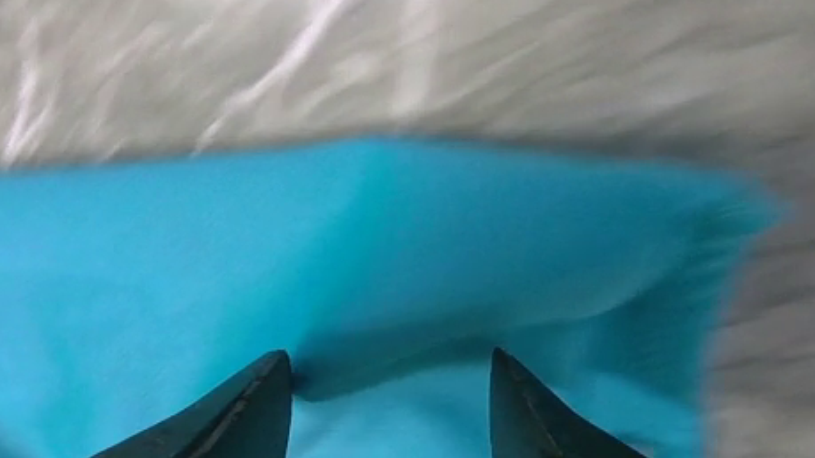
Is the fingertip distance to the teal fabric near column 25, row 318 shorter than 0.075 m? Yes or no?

no

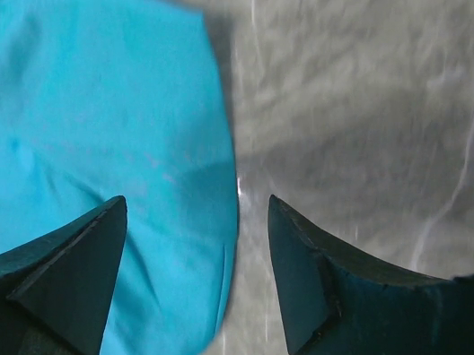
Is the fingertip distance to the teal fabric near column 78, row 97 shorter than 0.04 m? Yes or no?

no

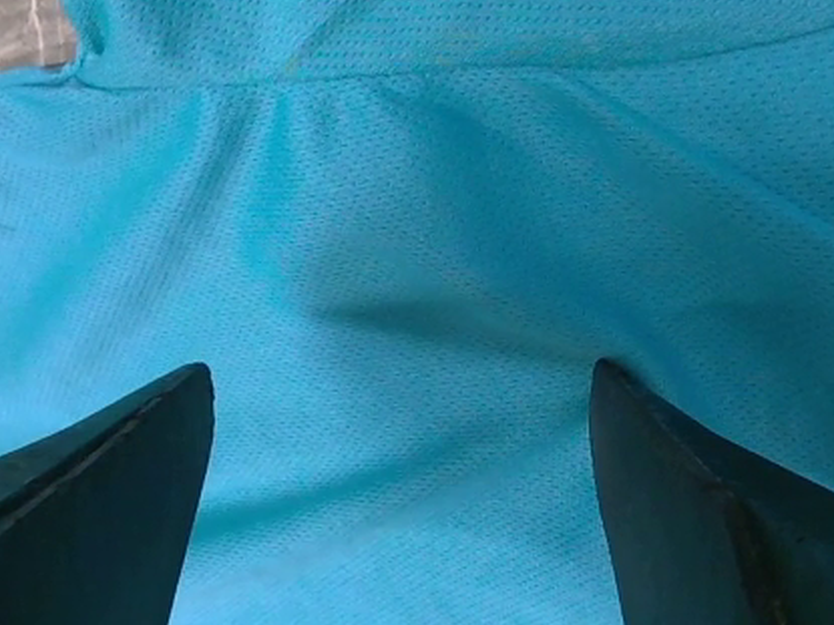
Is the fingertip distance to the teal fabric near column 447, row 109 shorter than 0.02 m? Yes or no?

no

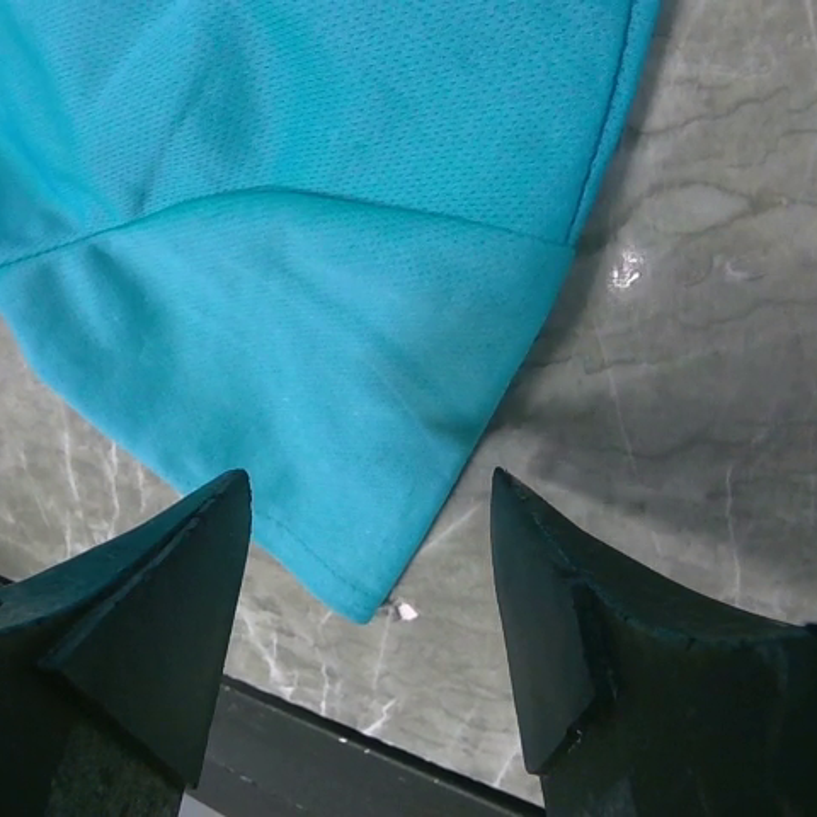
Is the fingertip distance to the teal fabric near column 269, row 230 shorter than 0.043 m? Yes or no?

no

